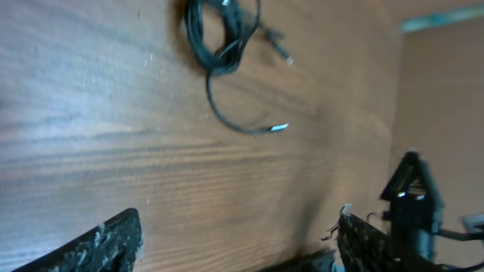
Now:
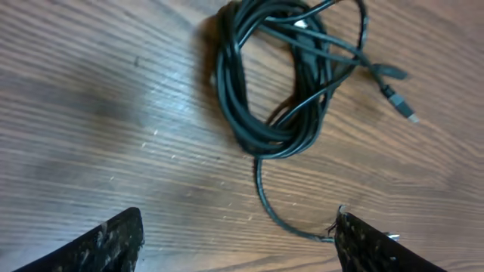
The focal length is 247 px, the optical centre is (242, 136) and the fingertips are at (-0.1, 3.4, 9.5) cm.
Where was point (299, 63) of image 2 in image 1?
[226, 24]
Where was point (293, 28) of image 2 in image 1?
[223, 2]
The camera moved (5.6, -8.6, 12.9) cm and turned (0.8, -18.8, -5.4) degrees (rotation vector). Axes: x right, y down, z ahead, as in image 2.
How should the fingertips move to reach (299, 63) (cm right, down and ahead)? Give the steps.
Same point in image 1: (226, 24)
Lens distortion: small, but the parallax is too slight for a reliable depth
Depth by eye ≈ 19.2 cm
Right of the camera = (x − centre x) × depth / focal length = (299 − 242) × 19.2 / 247 = 4.4 cm
Down from the camera = (y − centre y) × depth / focal length = (63 − 136) × 19.2 / 247 = -5.7 cm
From the fingertips = (right, down, depth) − fingertips = (4.4, -5.7, 19.2) − (-0.1, 3.4, 9.5) = (4.5, -9.1, 9.7) cm
Would the fingertips close on that exact spot? no
